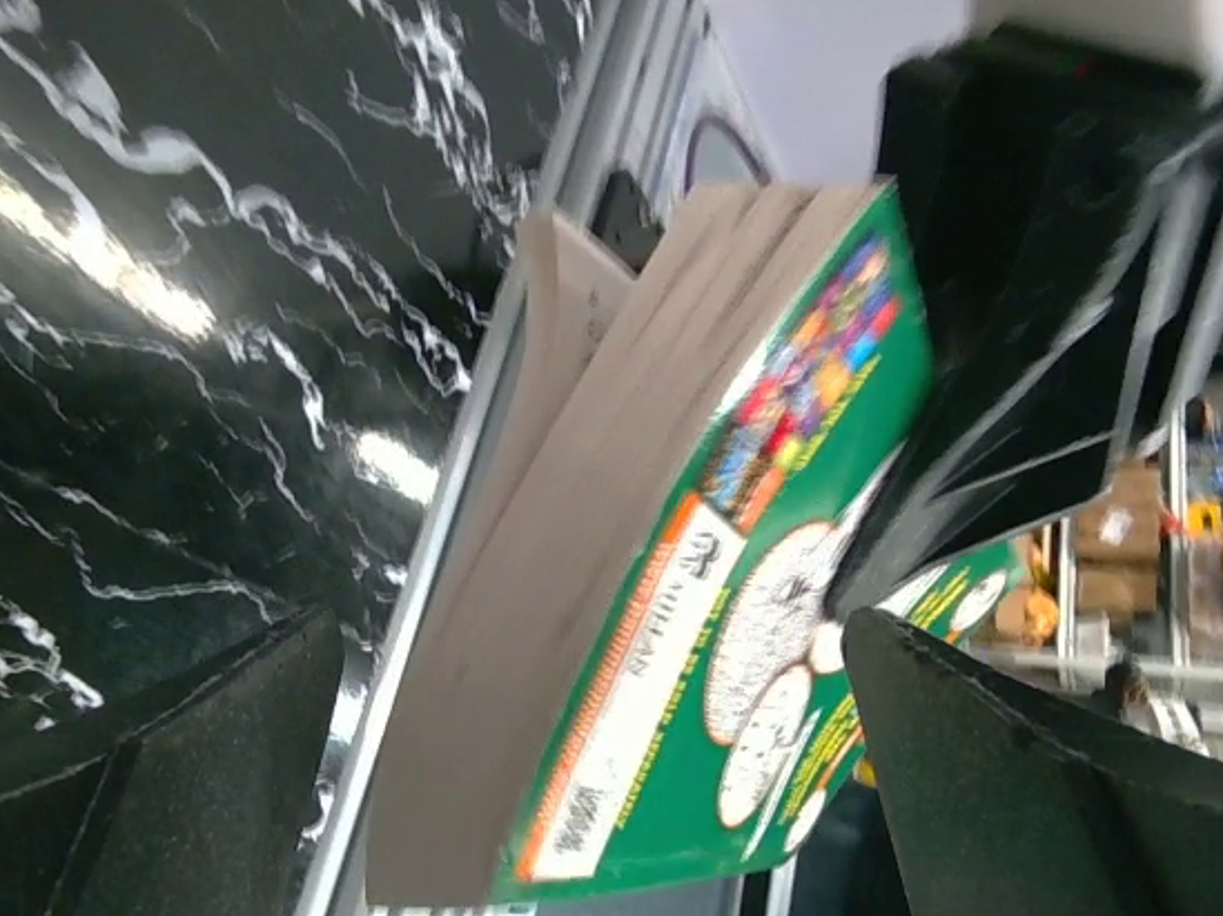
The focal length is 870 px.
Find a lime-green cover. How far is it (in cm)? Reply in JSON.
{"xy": [707, 738], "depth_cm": 17.9}
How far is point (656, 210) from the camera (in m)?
0.603
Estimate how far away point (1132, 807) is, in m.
0.070
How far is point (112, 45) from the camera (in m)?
0.284
